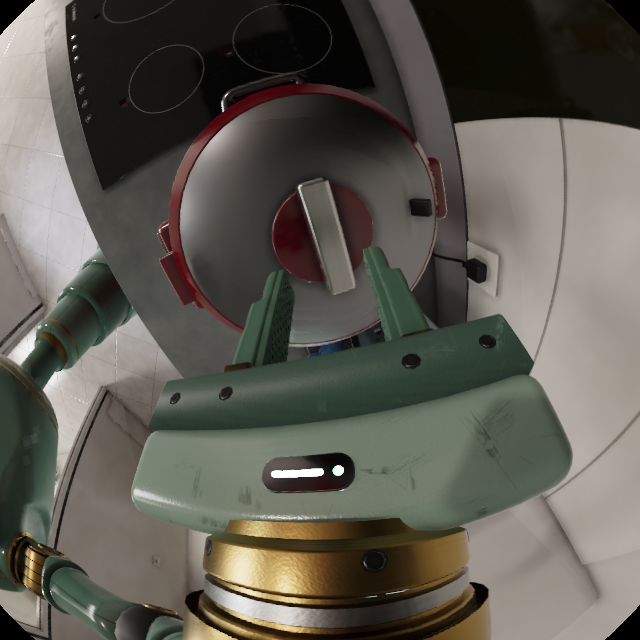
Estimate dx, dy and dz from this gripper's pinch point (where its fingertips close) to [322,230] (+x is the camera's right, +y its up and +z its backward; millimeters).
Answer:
(-2, 38, -31)

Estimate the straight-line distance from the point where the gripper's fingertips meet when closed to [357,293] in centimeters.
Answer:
10.1

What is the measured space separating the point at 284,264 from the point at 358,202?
3.12 inches

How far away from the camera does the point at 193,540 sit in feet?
5.159

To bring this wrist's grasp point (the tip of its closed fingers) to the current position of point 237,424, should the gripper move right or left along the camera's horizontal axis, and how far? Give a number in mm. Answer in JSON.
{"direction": "left", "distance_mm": 25}

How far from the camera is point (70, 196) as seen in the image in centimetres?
88.0

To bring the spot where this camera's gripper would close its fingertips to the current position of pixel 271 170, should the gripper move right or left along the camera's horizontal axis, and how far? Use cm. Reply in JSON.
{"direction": "left", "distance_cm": 4.2}

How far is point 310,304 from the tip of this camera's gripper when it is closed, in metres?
0.094

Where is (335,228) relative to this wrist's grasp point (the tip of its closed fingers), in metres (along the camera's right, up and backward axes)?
(0.007, 0.040, -0.032)

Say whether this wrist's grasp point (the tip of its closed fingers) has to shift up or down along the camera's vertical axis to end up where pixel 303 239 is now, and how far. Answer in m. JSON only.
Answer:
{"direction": "up", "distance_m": 0.037}

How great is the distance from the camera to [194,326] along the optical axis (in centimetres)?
53.0

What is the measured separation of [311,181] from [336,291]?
3.52 inches

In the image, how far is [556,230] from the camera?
215 millimetres

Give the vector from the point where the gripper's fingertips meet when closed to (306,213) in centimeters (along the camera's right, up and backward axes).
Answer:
(-1.4, 4.8, -2.4)

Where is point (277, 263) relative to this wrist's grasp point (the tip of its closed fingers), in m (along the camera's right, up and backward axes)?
(-0.040, 0.020, -0.063)

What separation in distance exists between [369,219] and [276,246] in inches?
3.15

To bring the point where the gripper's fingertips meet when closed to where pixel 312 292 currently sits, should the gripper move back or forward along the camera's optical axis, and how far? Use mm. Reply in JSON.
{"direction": "forward", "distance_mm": 84}

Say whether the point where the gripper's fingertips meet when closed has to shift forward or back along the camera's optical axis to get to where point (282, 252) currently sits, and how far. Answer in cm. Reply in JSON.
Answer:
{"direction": "forward", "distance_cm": 5.2}

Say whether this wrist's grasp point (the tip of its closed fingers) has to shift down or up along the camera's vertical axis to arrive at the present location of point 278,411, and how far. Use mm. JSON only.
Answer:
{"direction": "down", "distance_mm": 50}

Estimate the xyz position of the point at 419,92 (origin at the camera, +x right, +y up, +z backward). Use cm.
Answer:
(18.2, 41.6, -31.7)
